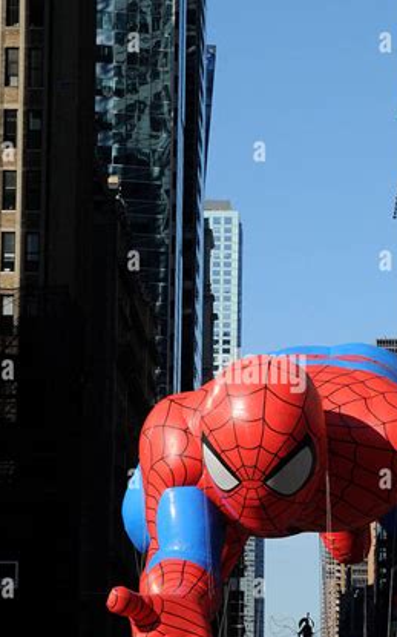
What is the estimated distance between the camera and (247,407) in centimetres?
2029

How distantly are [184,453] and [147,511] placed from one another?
107 centimetres

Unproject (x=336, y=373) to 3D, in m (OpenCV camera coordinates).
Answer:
(1.54, 0.62, 23.10)

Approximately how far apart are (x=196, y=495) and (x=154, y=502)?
80 centimetres

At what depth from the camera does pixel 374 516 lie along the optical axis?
23.1 meters

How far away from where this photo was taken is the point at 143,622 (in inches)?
818

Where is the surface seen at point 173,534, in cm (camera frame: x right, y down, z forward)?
(-27, 233, 2225)

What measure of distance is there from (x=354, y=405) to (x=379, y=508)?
1.26 m

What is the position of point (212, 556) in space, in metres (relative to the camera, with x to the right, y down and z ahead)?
(0.15, 2.56, 22.29)

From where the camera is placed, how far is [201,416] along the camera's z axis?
68.9ft

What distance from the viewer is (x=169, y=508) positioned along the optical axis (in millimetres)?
22404

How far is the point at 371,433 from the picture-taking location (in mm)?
22358

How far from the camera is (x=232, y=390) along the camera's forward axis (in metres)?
20.4

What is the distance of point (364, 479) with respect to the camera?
22448 mm

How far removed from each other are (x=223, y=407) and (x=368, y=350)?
496cm

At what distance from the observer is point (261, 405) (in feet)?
66.3

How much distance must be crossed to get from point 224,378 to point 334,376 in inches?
97.0

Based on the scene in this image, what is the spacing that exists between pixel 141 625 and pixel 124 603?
0.83m
